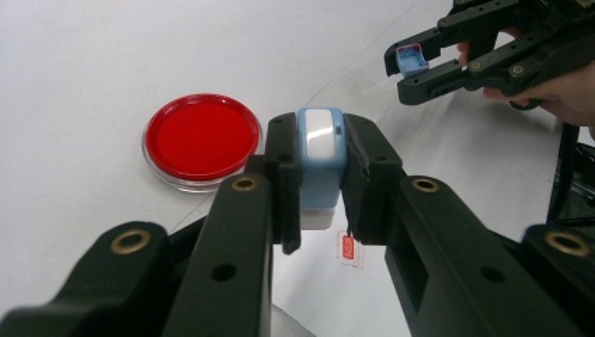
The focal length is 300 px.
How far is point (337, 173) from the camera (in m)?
0.103
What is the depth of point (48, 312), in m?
0.042
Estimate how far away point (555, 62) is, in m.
0.176
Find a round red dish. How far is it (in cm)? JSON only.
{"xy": [201, 142], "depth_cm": 20.4}
